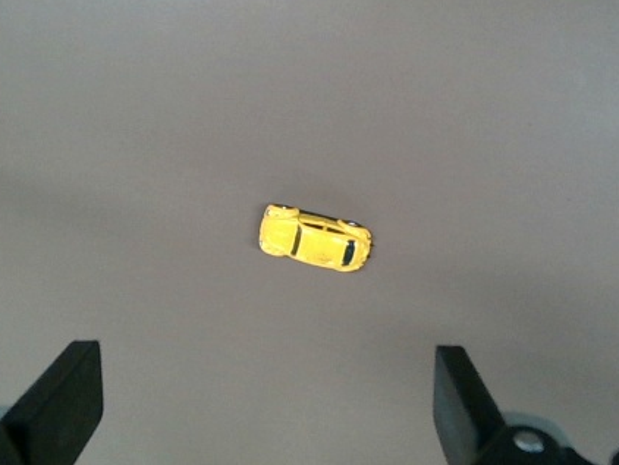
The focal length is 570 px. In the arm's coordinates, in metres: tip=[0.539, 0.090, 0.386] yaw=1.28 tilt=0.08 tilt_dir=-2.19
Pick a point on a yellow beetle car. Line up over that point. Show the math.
Yellow beetle car: pixel (314, 239)
Where the gripper would land: (325, 175)
Error right in the image ≈ -0.010 m
Error up in the image ≈ -0.054 m
Image right, in the arm's axes = (cos(yaw), sin(yaw)) = (cos(1.28), sin(1.28)) = (0.287, 0.958)
Image up, in the arm's axes = (-sin(yaw), cos(yaw)) = (-0.958, 0.287)
Move = error right × image right + error up × image up = -0.010 × (0.287, 0.958) + (-0.054) × (-0.958, 0.287) = (0.049, -0.025) m
New position = tip + move = (0.539, 0.090) + (0.049, -0.025) = (0.588, 0.065) m
Distance to move = √(0.049² + (-0.025)²) = 0.055 m
Lined up before moving (within 0.02 m)? 0.055 ≥ 0.02, so no
